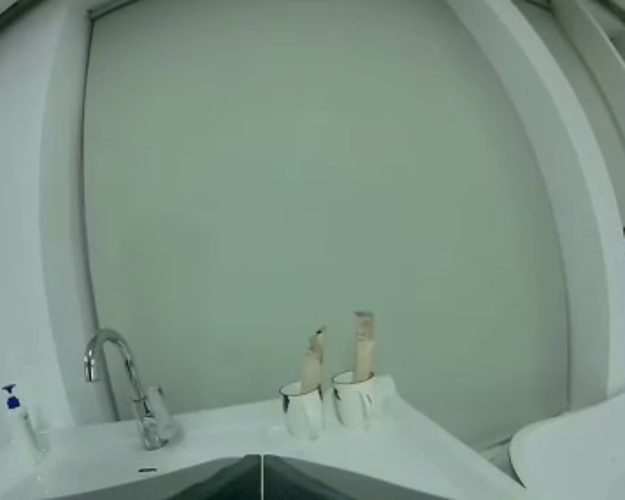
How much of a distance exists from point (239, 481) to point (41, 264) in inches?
29.60

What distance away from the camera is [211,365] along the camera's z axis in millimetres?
601

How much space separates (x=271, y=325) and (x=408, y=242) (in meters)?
0.430

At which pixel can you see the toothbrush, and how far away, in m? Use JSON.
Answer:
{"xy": [364, 344], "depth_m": 0.467}

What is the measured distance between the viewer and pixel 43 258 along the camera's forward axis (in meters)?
0.473

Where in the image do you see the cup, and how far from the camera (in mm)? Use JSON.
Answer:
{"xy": [353, 399], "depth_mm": 407}

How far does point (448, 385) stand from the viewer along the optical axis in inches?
26.03

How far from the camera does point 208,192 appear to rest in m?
0.704

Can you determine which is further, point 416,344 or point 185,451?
point 416,344

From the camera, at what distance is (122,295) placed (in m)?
0.615

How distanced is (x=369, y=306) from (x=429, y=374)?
26.1 centimetres

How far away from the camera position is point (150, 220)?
67.1 cm

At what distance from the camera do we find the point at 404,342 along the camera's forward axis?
2.204ft

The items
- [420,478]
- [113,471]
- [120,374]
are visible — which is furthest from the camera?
[120,374]

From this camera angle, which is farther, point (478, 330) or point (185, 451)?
point (478, 330)

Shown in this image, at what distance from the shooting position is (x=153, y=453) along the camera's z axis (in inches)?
13.66

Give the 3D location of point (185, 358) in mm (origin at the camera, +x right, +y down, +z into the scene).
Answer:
(-332, 275, 597)

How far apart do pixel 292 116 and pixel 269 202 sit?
0.281 m

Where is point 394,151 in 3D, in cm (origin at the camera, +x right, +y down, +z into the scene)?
(23.7, -29.0, 78.9)
